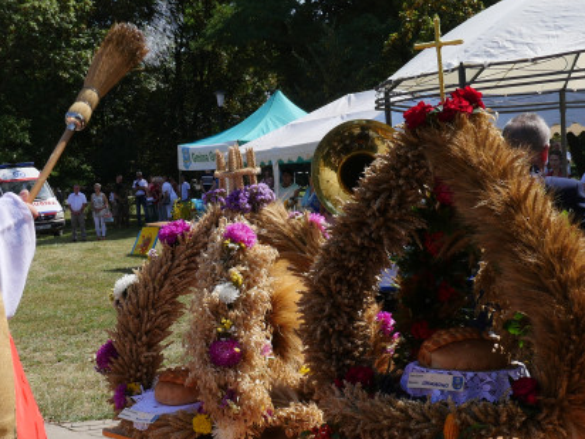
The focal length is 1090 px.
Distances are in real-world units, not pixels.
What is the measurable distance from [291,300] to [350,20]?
103 feet

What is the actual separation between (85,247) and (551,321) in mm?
25406

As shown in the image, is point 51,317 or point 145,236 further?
point 145,236

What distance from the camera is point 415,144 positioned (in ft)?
11.6

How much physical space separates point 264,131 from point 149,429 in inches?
655

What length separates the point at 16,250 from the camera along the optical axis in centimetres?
248

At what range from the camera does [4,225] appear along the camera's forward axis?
8.13 feet

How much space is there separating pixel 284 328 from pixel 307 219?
0.49 metres

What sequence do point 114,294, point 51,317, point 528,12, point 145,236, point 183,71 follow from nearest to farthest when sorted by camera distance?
point 114,294 < point 528,12 < point 51,317 < point 145,236 < point 183,71

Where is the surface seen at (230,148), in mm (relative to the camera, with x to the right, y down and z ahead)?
(-251, -284, 4429)

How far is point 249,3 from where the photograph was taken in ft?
111

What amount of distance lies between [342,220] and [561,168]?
980 centimetres

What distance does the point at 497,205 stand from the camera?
3.12m

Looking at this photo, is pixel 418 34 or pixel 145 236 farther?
pixel 418 34

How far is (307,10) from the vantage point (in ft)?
116

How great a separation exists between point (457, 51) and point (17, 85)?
29.4 m

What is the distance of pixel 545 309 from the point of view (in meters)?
3.08

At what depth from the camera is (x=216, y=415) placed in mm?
4027

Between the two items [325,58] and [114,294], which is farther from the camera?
[325,58]

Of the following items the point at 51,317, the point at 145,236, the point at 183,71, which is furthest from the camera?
the point at 183,71

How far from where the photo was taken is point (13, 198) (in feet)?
8.48

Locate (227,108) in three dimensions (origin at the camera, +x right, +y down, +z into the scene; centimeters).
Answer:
(-238, -402, 4024)

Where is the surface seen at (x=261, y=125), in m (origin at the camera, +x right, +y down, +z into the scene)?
(-0.58, -1.74, 20.69)
